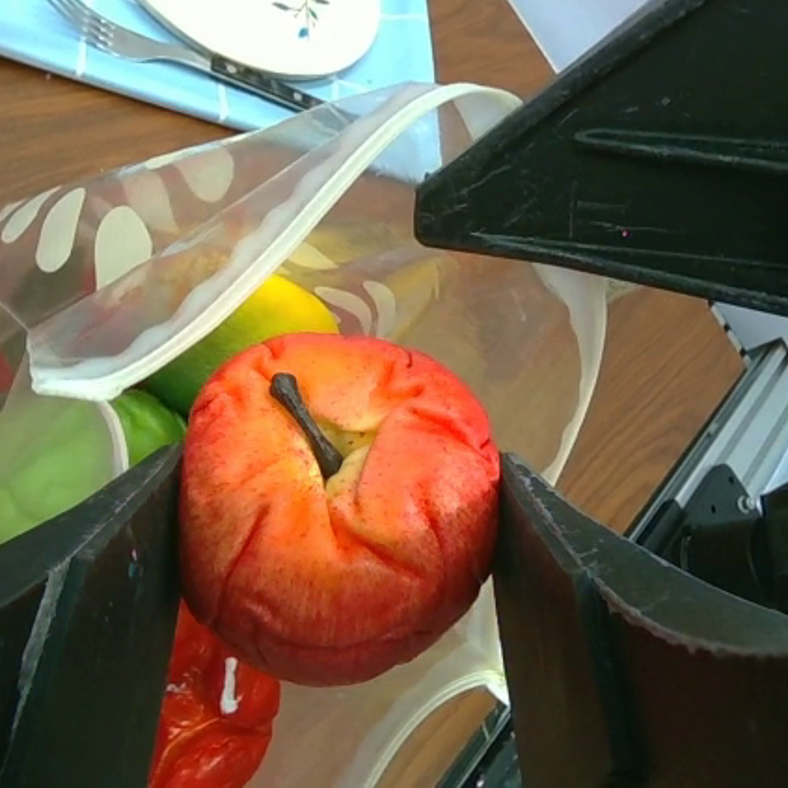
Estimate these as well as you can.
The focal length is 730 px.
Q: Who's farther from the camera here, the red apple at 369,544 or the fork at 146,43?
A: The more distant is the fork.
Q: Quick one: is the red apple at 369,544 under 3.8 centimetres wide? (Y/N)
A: N
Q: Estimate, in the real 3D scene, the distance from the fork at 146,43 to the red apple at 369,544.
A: I get 406 millimetres.
